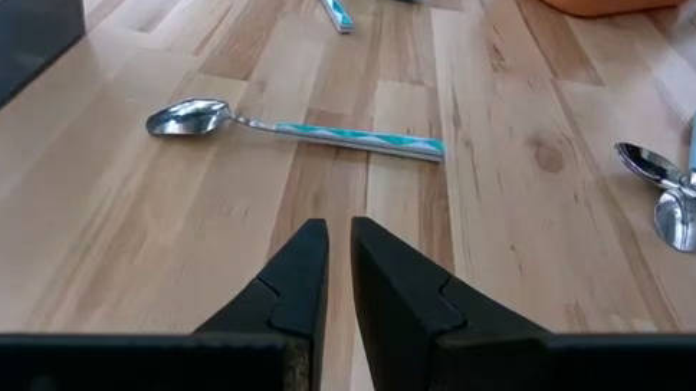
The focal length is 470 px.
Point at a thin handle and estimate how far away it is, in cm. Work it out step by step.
Location: (423, 148)
Endpoints: (275, 124), (443, 152)
Size in pixels = √((443 - 275)² + (152 - 124)²) = 170 px
Physical size ≈ 9.9 cm
Distance from the camera = focal length × physical size / size in pixels = 470 × 9.9 / 170 = 27.4 cm
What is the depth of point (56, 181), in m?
0.239
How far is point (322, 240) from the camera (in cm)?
9.1
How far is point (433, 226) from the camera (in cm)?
23.7
